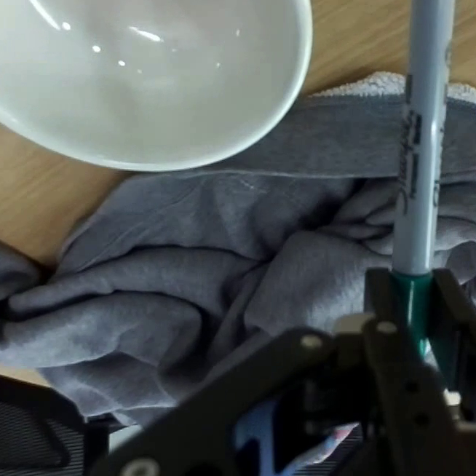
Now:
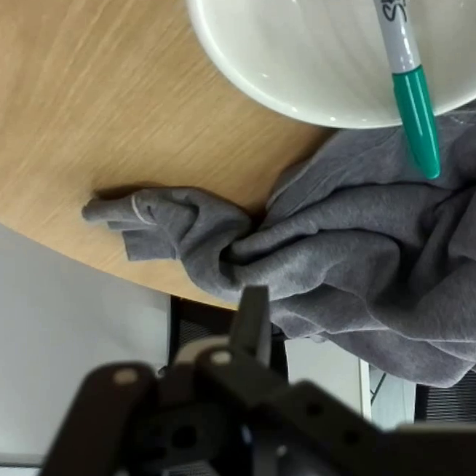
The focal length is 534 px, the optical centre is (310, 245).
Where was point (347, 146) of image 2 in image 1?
[143, 200]
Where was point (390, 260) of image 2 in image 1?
[190, 329]
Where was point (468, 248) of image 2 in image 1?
[258, 317]
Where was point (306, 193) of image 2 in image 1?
[101, 247]
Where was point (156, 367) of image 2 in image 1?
out of view
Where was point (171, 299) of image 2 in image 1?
out of view
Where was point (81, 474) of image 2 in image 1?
on the gripper
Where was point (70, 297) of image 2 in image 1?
out of view
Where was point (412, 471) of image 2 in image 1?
on the gripper
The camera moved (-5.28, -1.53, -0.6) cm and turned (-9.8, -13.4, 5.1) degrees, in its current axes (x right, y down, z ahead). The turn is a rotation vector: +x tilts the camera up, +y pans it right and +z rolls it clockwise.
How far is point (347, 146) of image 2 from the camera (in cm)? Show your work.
In image 1: (143, 200)
Lens distortion: small
Without the rotation = (143, 200) rotated by (9.8, 13.4, -5.1) degrees = (263, 119)
Disparity in x = 263 − 347 = -84 px
Pixels from centre = 263 − 310 = -47 px
Depth = (focal length × move right − pixels from centre × move ahead) ÷ disparity = (534 × (-5.28) − (-47) × (-0.6)) ÷ (-84) = (-2819.52 − 28.2) ÷ (-84) = -2847.72 ÷ (-84) = 33.9 cm
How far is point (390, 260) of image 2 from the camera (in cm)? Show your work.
In image 1: (190, 329)
Lens distortion: small
Without the rotation = (190, 329) rotated by (9.8, 13.4, -5.1) degrees = (321, 240)
Disparity in x = 321 − 390 = -69 px
Pixels from centre = 321 − 310 = 11 px
Depth = (focal length × move right − pixels from centre × move ahead) ÷ disparity = (534 × (-5.28) − 11 × (-0.6)) ÷ (-69) = (-2819.52 − (-6.6)) ÷ (-69) = -2812.92 ÷ (-69) = 40.8 cm
